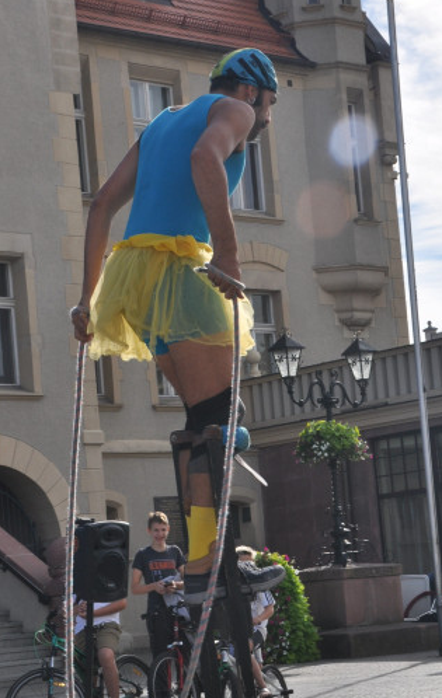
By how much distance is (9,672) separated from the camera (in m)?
21.2

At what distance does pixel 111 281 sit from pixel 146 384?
25.6 metres

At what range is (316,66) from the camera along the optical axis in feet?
117

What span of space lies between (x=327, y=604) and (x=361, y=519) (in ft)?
19.6

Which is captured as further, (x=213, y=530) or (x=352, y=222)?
(x=352, y=222)

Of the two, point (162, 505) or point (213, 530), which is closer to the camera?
point (213, 530)

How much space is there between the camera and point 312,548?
101 feet

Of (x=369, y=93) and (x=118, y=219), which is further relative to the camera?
(x=369, y=93)

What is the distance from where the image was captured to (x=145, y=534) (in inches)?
1179

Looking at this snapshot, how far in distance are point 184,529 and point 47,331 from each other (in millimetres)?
22226

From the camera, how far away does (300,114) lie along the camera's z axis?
35.8 metres

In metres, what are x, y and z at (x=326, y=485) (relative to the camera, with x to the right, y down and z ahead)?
(1.96, 2.55, 30.44)

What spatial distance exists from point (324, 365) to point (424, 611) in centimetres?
557

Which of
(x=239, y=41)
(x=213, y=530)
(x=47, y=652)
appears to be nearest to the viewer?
(x=213, y=530)

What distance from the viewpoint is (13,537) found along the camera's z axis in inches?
1011

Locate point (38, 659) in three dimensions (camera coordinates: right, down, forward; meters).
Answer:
(-2.45, 4.17, 21.74)

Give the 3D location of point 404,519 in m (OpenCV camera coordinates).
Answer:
(3.31, 3.07, 29.43)

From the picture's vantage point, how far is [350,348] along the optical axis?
25374mm

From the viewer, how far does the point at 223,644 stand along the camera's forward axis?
14.2 m

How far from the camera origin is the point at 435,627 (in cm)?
2440

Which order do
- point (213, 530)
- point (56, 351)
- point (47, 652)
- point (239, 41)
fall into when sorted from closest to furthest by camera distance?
point (213, 530) → point (47, 652) → point (56, 351) → point (239, 41)

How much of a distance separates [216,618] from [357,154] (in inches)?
1212

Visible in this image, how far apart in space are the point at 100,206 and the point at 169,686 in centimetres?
875
